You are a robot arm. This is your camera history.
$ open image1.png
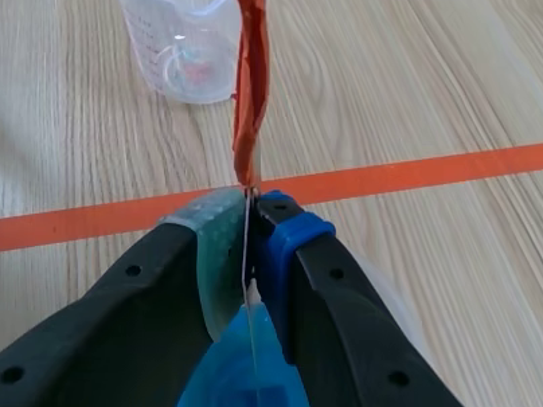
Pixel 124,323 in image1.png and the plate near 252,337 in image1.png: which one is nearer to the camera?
pixel 124,323 in image1.png
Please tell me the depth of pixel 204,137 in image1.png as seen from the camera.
approximately 12.6 inches
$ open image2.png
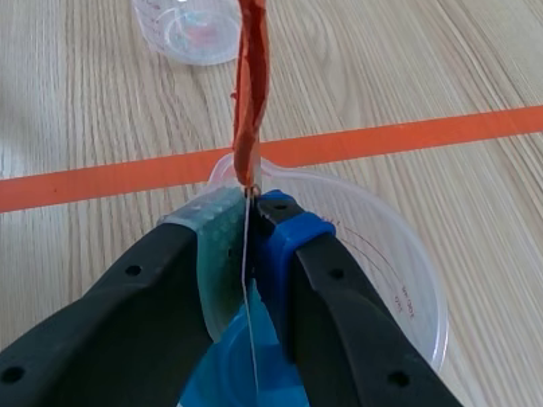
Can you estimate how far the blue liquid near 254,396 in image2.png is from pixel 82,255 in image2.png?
approximately 4.2 inches
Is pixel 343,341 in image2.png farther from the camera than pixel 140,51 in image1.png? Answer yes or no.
no
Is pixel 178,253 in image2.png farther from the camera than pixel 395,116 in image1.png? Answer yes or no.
no
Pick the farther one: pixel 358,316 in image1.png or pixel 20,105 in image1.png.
pixel 20,105 in image1.png
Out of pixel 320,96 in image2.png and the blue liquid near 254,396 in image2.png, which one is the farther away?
pixel 320,96 in image2.png
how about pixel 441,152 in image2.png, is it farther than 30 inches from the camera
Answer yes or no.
no
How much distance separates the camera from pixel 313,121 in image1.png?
approximately 13.1 inches
